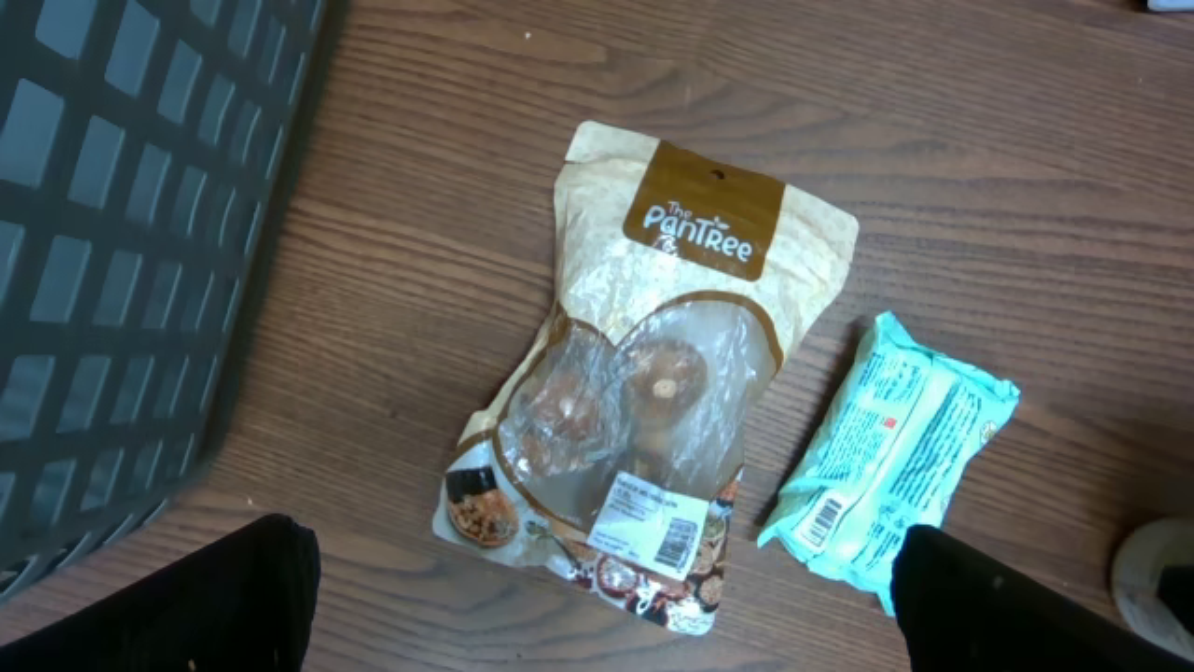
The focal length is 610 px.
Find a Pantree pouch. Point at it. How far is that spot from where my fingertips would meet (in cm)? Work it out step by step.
Where the fingertips would meet: at (593, 552), depth ≈ 9.5 cm
Pantree pouch: at (702, 252), depth ≈ 28.4 cm
Ahead = object depth − fingertip depth = 28.4 − 9.5 = 18.9 cm
Right of the fingertips ≈ 4.9 cm
Down from the fingertips ≈ -7.3 cm
Straight-line distance = √(ahead² + right² + down²) = √(18.9² + 4.9² + (-7.3)²) = 20.8 cm
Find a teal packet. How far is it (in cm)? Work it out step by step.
Pixel: (922, 407)
Edge pixels: (823, 574), (948, 357)
Span in the image = √((948 − 823)² + (574 − 357)²) = 250 px
Actual span ≈ 12.0 cm
Depth = focal length × actual span / span in the image = 610 × 12.0 / 250 = 29.3 cm
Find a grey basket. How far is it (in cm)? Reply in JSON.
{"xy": [159, 92], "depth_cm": 19.3}
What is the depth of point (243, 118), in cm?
24.1
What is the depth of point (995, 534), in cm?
30.7
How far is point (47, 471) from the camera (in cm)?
18.9
